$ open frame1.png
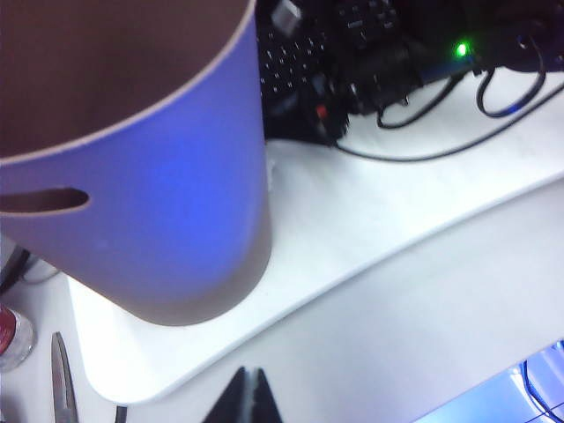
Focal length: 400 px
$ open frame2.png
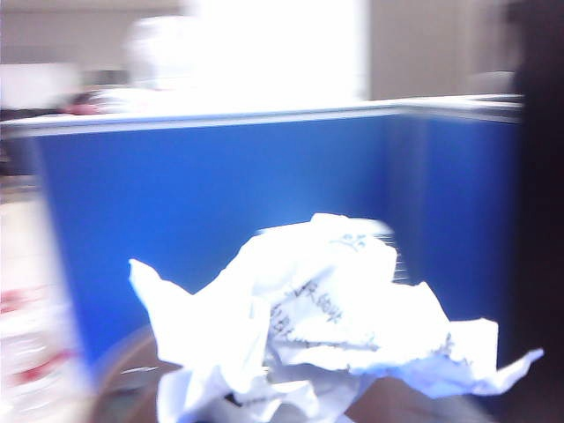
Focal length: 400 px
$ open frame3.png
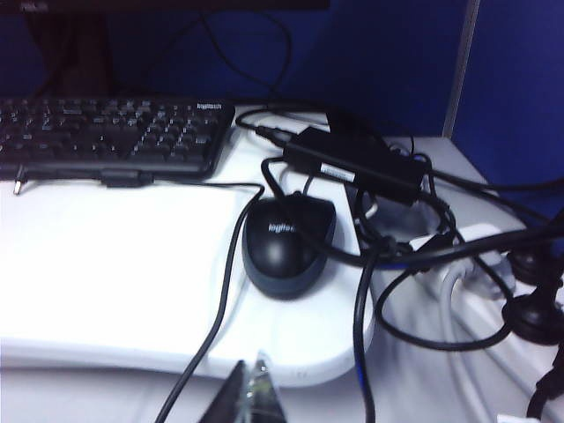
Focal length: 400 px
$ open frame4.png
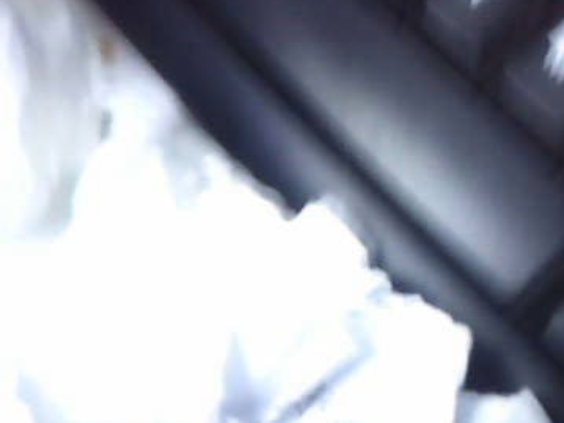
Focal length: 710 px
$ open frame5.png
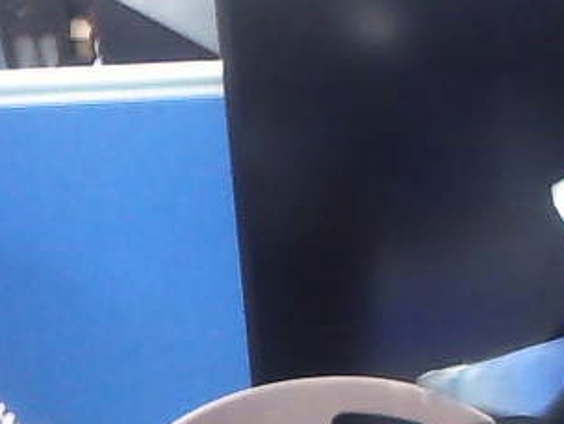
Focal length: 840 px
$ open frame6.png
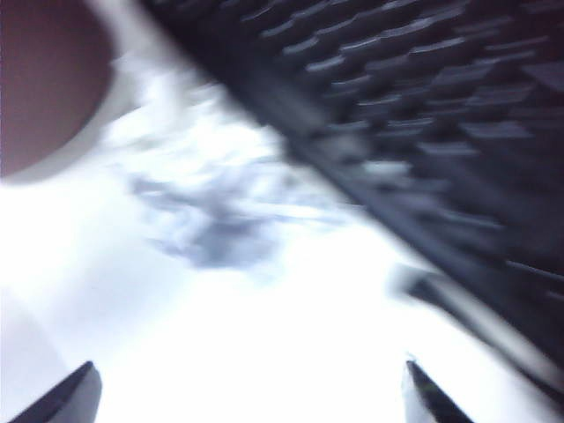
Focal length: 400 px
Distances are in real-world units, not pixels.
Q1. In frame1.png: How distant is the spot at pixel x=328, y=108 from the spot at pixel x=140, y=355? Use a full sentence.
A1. The distance separating the spot at pixel x=140, y=355 and the spot at pixel x=328, y=108 is roughly 27.7 centimeters.

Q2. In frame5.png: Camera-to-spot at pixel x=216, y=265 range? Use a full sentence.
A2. From where the picture was taken, the spot at pixel x=216, y=265 is about 74.9 centimeters away.

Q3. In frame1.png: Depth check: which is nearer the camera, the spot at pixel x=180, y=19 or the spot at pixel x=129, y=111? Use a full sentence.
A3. Comparing the spot at pixel x=180, y=19 and the spot at pixel x=129, y=111, the smaller distance from the camera belongs to the spot at pixel x=180, y=19.

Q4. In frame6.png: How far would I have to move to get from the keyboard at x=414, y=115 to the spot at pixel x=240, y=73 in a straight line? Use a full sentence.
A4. In the real scene, the keyboard at x=414, y=115 and the spot at pixel x=240, y=73 are separated by 10.6 centimeters, point to point.

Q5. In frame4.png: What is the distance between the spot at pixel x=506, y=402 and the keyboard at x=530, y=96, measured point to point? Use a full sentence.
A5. As the crow flies, the spot at pixel x=506, y=402 to the keyboard at x=530, y=96 is 5.1 centimeters.

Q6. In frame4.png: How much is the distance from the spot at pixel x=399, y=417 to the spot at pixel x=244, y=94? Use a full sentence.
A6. A string stretched from the spot at pixel x=399, y=417 to the spot at pixel x=244, y=94 would measure 6.5 centimeters.

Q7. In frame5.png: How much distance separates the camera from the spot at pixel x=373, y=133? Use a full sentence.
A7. The picture puts the spot at pixel x=373, y=133 at a depth of 55.7 centimeters.

